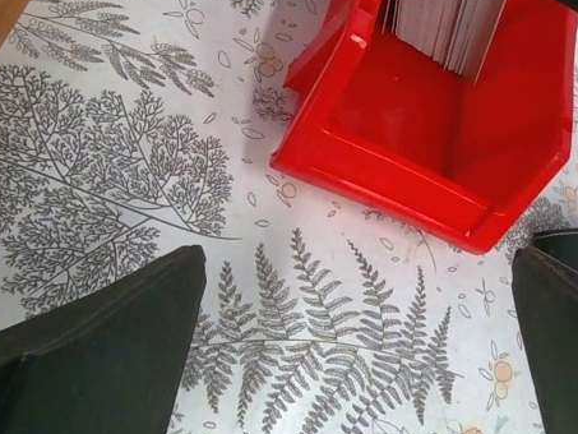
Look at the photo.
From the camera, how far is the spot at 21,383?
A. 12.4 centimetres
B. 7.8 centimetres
B
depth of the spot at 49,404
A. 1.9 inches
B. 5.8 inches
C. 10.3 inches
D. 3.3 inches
D
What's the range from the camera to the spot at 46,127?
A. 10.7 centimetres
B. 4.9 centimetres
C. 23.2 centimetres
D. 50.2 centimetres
C
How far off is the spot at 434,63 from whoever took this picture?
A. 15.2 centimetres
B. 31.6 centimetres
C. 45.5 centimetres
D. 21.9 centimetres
B
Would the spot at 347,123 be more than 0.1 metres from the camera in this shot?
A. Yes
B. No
A
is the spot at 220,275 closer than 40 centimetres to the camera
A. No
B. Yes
B
